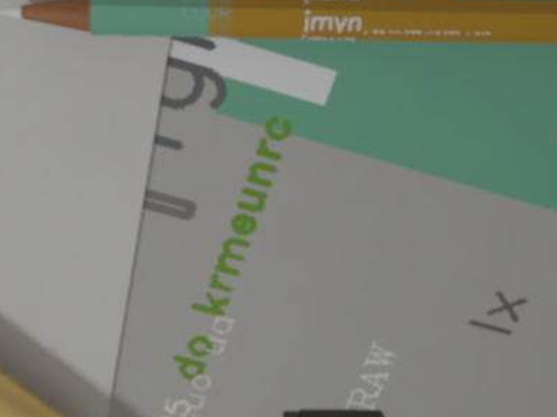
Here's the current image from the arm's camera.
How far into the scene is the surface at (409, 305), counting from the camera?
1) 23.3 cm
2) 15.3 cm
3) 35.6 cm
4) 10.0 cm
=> 1
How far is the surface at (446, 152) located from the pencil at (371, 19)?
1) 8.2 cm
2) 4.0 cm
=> 2
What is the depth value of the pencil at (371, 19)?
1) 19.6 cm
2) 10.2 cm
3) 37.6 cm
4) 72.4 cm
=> 1
